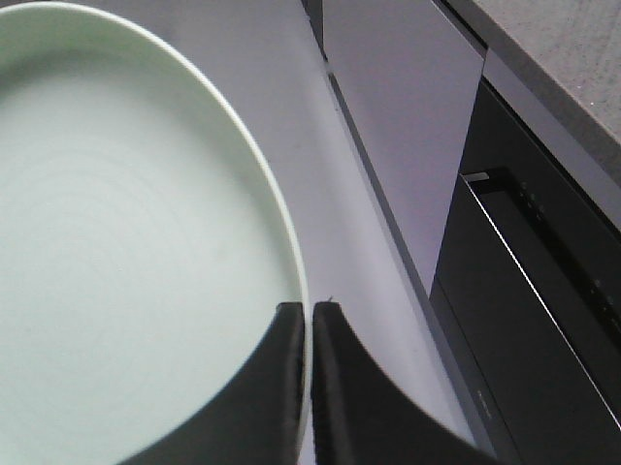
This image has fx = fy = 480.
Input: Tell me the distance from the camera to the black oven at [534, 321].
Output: Roughly 60.7 cm
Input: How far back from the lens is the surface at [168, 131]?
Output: Roughly 15.4 cm
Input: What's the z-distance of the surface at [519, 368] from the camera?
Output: Roughly 67.6 cm
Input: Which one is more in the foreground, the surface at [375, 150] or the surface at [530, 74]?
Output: The surface at [530, 74]
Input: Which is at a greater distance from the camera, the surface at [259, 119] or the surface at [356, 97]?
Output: The surface at [259, 119]
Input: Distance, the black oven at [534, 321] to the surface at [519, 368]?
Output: Roughly 10.8 cm
